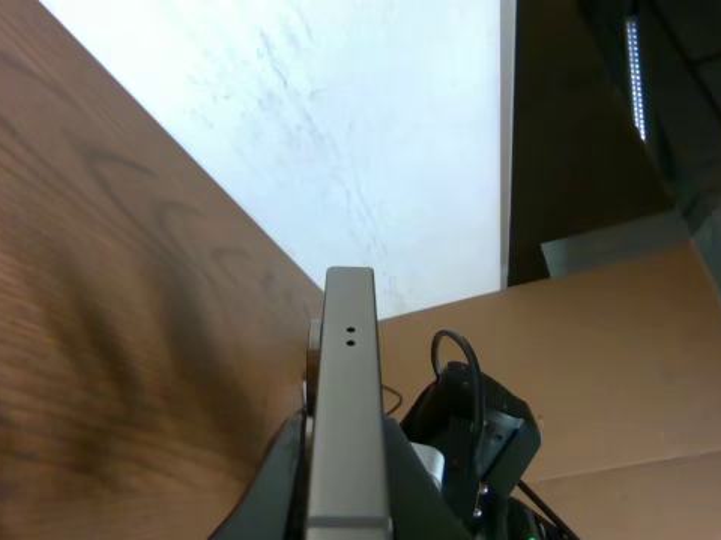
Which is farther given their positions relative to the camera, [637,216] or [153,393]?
[637,216]

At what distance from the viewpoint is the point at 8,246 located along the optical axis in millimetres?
292

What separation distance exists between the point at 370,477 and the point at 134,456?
34.7cm

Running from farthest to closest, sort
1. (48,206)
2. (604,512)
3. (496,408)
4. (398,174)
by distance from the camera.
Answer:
(604,512) > (398,174) > (48,206) > (496,408)

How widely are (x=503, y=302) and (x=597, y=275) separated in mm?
203

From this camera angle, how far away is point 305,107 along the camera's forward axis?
20.40 inches

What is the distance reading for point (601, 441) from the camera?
0.94 meters

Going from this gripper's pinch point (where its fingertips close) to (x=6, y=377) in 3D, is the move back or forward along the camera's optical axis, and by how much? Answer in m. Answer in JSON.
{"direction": "forward", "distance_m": 0.175}

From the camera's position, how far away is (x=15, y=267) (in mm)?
295

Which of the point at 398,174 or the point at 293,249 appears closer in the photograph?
the point at 398,174

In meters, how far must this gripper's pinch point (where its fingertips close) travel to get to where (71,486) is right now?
0.28

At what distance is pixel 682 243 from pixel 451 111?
75.5cm

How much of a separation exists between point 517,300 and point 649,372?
0.29 meters

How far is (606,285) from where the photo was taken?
1040 mm

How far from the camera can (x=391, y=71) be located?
49.1 cm

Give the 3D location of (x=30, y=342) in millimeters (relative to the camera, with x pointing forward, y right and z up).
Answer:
(291, -200, -44)

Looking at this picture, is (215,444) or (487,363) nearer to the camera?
(215,444)

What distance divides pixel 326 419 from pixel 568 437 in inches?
40.09

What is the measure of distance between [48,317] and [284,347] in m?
0.41

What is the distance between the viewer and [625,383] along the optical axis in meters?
0.96

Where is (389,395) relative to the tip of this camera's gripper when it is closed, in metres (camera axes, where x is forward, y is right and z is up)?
(0.978, 0.066, -0.241)

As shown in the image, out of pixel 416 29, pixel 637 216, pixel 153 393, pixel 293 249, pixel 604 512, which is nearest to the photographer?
pixel 153 393

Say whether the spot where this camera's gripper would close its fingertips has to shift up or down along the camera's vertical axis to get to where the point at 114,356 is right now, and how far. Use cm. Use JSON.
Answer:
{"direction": "down", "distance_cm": 3.0}

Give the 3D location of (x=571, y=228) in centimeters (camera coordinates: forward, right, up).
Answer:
(98.7, 42.6, 8.3)

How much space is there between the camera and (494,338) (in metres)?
1.06

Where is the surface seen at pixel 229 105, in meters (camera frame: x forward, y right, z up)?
(0.500, -0.135, 0.169)

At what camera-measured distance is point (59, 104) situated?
367mm
